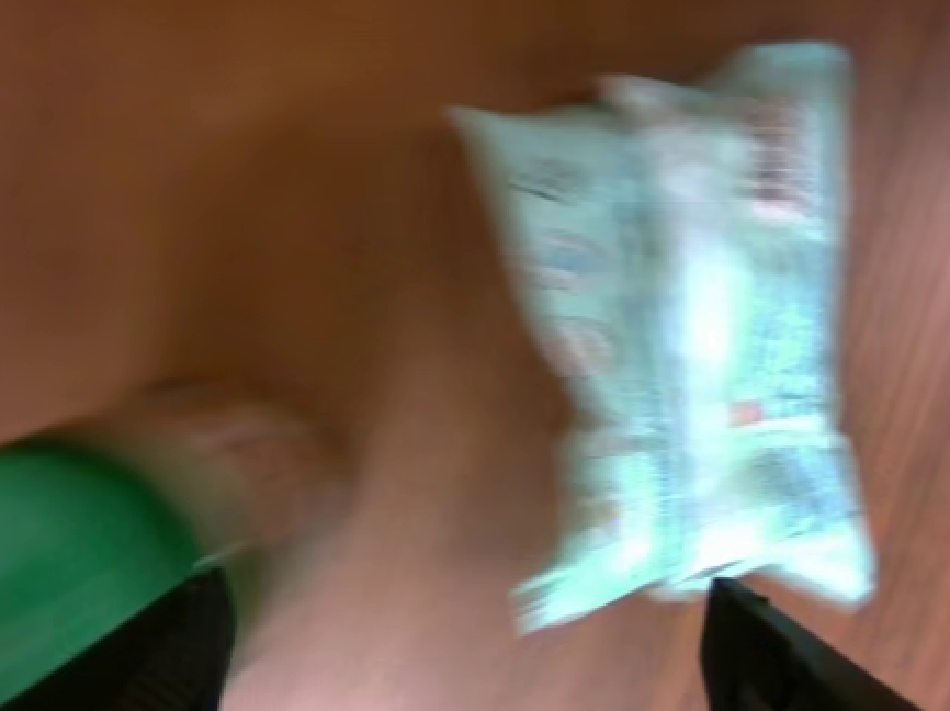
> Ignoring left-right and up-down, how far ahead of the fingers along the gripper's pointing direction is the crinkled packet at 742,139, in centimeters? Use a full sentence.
The remaining forward travel before the fingers are even with the crinkled packet at 742,139 is 8.7 centimeters.
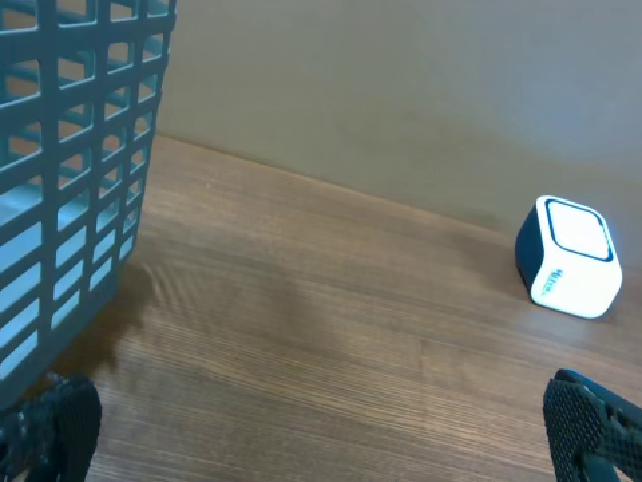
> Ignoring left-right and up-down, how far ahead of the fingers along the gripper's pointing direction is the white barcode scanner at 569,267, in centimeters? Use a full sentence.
The remaining forward travel before the fingers are even with the white barcode scanner at 569,267 is 32.7 centimeters.
